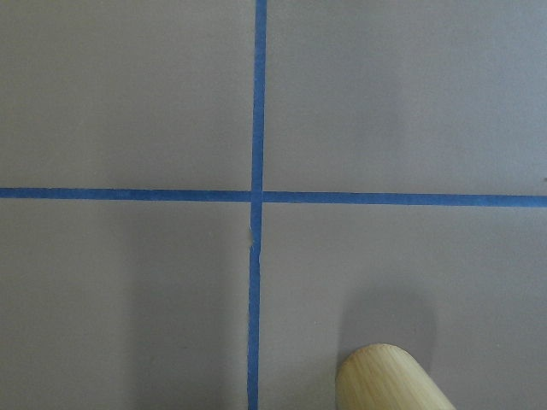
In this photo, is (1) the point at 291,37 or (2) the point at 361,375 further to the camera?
(1) the point at 291,37

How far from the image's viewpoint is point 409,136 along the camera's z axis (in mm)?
358

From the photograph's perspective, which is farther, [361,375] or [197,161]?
[197,161]

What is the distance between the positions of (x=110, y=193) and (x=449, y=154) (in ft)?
1.018

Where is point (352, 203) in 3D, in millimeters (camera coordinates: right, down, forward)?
(71, 0, 358)

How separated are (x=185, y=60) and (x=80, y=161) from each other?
133 millimetres

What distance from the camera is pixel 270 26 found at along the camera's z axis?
359mm

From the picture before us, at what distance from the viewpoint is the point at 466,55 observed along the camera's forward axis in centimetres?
35.7

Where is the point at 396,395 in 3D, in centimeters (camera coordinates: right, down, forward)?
(8.2, 12.9, 26.5)

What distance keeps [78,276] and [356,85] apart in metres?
0.308

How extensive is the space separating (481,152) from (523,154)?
38mm

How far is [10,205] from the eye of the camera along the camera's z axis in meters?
0.362

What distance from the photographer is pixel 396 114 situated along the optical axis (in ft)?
1.174

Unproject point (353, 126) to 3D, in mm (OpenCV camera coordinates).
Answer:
(71, -70, 358)

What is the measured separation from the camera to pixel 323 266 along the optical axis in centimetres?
35.9

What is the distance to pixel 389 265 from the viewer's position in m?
0.358

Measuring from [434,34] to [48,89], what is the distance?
355 mm

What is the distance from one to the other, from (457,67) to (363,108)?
0.305 feet

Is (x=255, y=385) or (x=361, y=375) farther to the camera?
(x=255, y=385)

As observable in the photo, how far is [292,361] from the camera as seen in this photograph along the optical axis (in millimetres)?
359

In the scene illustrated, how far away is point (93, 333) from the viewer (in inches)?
14.24
